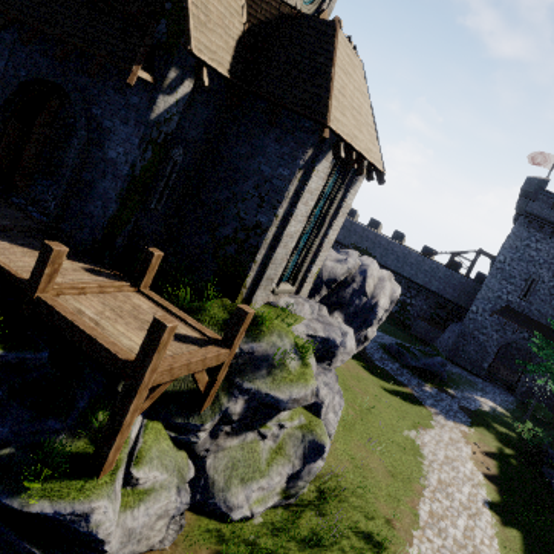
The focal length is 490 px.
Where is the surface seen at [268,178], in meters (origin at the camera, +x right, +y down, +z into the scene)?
(-0.19, -2.90, 14.21)

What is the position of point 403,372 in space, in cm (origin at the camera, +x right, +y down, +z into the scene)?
(816, 605, 3103)

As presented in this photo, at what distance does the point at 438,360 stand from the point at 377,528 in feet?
64.8

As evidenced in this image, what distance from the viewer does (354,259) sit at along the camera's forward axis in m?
21.1

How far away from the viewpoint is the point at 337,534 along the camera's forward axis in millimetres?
12499

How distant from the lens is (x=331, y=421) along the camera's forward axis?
1723 cm

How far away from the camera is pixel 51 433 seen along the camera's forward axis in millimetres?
9488

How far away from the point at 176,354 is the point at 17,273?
3623 millimetres

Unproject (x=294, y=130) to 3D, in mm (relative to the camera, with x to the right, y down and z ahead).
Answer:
(550, -4210, 13846)

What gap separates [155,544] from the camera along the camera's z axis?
10.7 meters

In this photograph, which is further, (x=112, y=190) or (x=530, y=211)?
(x=530, y=211)

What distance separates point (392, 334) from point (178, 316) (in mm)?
30218

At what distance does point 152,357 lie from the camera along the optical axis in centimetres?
892

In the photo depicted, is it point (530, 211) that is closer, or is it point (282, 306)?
point (282, 306)

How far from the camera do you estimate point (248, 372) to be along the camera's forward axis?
13.0 metres

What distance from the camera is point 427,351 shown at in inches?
1312

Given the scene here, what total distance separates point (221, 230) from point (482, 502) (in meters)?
15.1

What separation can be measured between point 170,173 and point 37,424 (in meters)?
7.43

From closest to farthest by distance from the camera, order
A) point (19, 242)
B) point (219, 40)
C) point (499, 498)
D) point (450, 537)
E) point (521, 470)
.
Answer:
point (19, 242) → point (219, 40) → point (450, 537) → point (499, 498) → point (521, 470)

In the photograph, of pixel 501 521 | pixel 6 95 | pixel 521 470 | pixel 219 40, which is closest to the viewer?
pixel 219 40

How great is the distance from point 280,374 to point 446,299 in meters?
36.1

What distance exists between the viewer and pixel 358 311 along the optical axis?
68.8 ft
